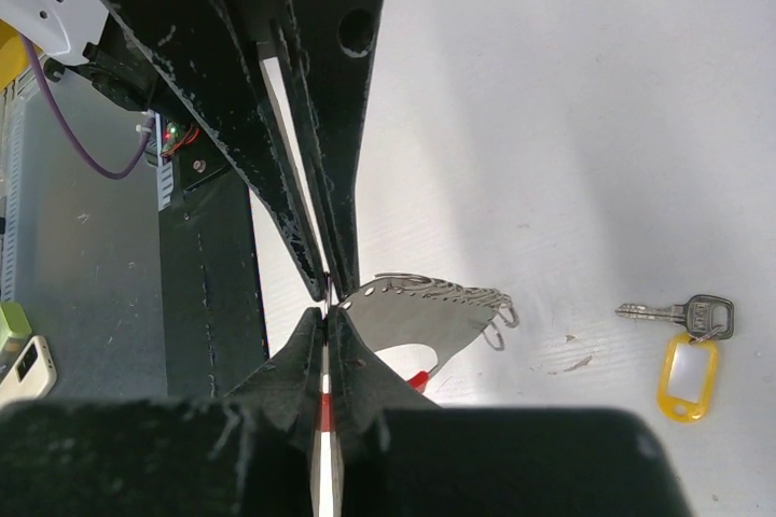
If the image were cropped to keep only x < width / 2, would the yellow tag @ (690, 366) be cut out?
yes
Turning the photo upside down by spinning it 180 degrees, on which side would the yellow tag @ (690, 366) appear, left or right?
left
